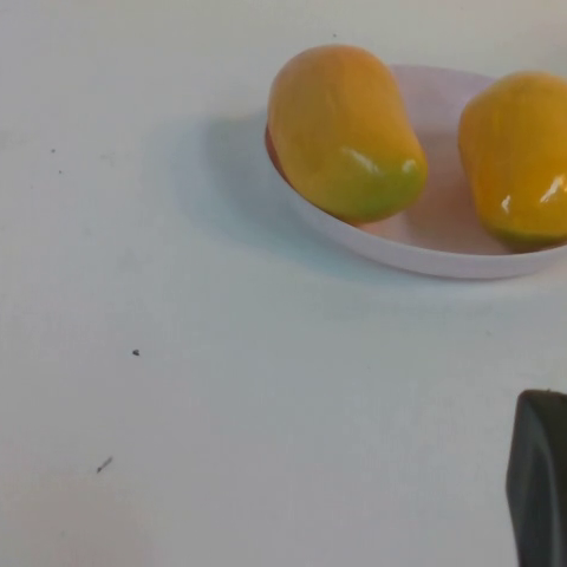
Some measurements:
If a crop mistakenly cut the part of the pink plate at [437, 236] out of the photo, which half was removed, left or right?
right
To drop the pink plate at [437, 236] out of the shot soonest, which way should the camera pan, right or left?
left
